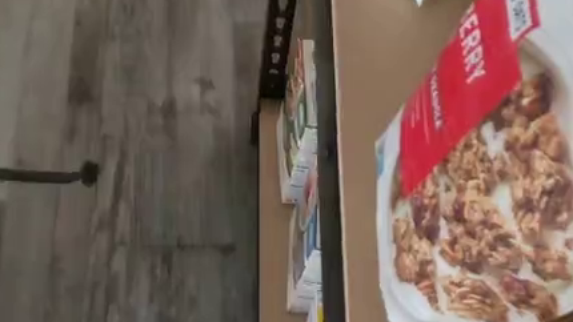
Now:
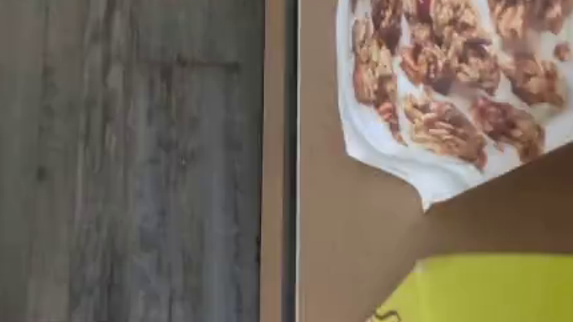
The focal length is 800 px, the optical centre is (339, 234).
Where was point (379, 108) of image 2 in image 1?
[418, 285]
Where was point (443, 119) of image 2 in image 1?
[474, 292]
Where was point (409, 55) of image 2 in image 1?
[447, 245]
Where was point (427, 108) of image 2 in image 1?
[461, 284]
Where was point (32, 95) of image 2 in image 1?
[39, 281]
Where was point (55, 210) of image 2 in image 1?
out of view
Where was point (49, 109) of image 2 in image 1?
[55, 294]
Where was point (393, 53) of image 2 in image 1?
[433, 244]
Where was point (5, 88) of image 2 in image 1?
[14, 275]
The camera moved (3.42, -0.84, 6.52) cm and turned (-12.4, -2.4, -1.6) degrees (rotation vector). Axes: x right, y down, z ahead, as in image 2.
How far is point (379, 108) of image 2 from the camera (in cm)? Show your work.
Match in image 1: (418, 285)
Lens distortion: small
Corrected for the turn = (418, 285) rotated by (12.4, 2.4, 1.6) degrees = (454, 113)
Shift in x = 454 - 379 = 75 px
Pixels from centre = 454 - 339 = 115 px
Depth = (focal length * move right - pixels from centre * move ahead) / shift = (800 * 3.42 - 115 * 6.52) / 75 = (2736 - 749.8) / 75 = 1986.2 / 75 = 26.5 cm
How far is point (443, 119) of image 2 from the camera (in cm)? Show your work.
Match in image 1: (474, 292)
Lens distortion: small
Corrected for the turn = (474, 292) rotated by (12.4, 2.4, 1.6) degrees = (511, 122)
Shift in x = 511 - 443 = 68 px
Pixels from centre = 511 - 339 = 172 px
Depth = (focal length * move right - pixels from centre * move ahead) / shift = (800 * 3.42 - 172 * 6.52) / 68 = (2736 - 1121.44) / 68 = 1614.56 / 68 = 23.7 cm
